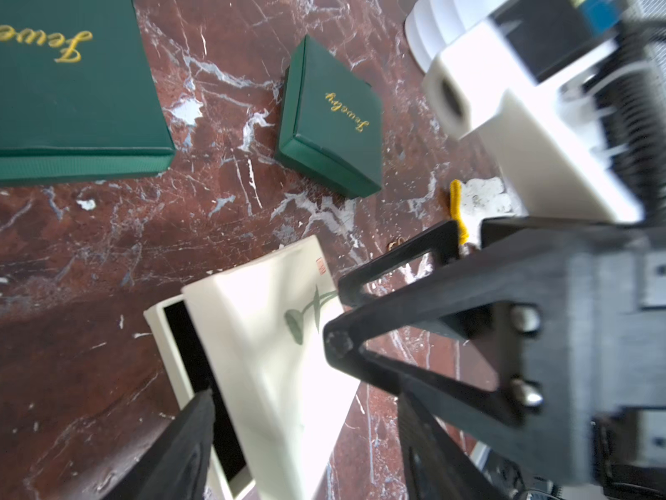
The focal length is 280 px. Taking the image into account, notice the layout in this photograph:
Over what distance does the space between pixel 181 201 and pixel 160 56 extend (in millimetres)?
86

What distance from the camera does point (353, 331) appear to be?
10.4 cm

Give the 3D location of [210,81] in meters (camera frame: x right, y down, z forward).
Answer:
(-0.082, -0.105, 0.180)

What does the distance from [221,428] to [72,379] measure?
6.5 cm

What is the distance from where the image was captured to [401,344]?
0.26 meters

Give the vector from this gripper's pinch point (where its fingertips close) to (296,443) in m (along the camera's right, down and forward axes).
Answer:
(-0.007, 0.025, 0.020)

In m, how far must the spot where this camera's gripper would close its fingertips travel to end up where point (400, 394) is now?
0.03

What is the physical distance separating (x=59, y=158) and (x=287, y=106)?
13.4 cm

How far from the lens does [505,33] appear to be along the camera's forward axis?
0.341 ft

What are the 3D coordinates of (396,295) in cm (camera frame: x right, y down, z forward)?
(2.1, 1.5, 9.9)

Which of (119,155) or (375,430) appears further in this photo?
(375,430)

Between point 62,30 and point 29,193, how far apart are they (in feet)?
0.21

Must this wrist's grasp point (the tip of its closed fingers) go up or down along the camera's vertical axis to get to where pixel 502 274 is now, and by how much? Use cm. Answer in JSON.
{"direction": "up", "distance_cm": 4.4}

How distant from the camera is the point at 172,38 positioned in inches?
6.59

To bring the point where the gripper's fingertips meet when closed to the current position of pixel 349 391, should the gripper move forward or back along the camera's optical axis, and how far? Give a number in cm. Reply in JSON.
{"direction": "forward", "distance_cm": 6.6}

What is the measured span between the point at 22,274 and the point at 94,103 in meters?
0.07

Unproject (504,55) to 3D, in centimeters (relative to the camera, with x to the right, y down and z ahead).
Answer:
(6.0, -6.4, 10.5)

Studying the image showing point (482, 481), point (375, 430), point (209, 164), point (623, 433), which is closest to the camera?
point (482, 481)

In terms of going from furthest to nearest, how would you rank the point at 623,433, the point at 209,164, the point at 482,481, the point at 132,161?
the point at 209,164, the point at 132,161, the point at 623,433, the point at 482,481

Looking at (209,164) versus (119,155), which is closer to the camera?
(119,155)

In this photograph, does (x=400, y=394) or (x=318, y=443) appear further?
(x=318, y=443)

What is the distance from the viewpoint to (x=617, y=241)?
7.8 centimetres

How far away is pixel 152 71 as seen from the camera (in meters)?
0.15

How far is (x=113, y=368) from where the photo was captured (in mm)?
118

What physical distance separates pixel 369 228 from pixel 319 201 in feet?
0.20

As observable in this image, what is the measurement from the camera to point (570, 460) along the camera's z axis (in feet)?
0.28

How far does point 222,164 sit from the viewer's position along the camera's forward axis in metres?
0.17
